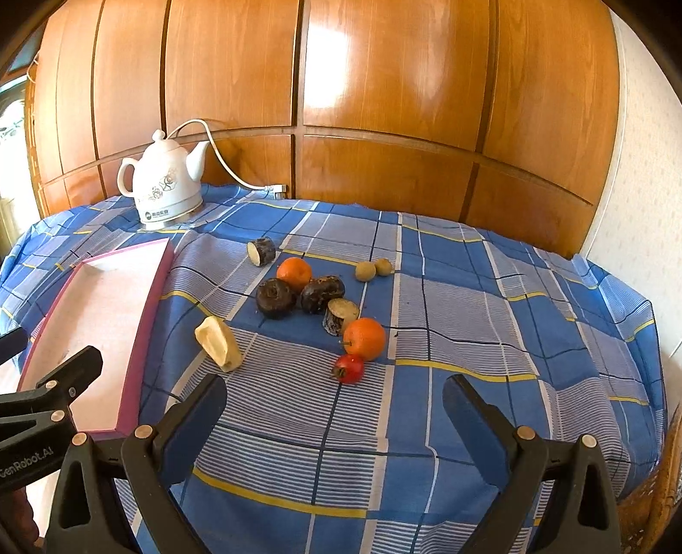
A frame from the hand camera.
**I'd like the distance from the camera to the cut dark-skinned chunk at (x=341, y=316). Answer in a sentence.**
From the viewpoint of this photo, the cut dark-skinned chunk at (x=341, y=316) is 25.4 centimeters away.

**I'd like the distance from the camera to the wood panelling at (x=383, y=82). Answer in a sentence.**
From the viewpoint of this photo, the wood panelling at (x=383, y=82) is 41.8 centimeters away.

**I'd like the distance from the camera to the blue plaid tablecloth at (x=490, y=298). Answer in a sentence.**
From the viewpoint of this photo, the blue plaid tablecloth at (x=490, y=298) is 33.6 centimeters away.

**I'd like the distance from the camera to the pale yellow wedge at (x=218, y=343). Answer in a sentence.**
From the viewpoint of this photo, the pale yellow wedge at (x=218, y=343) is 20.1 centimeters away.

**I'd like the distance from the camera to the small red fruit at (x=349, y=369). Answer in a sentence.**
From the viewpoint of this photo, the small red fruit at (x=349, y=369) is 20.8 centimeters away.

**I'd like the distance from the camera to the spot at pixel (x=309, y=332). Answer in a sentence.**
From the viewpoint of this photo, the spot at pixel (x=309, y=332) is 26.3 centimeters away.

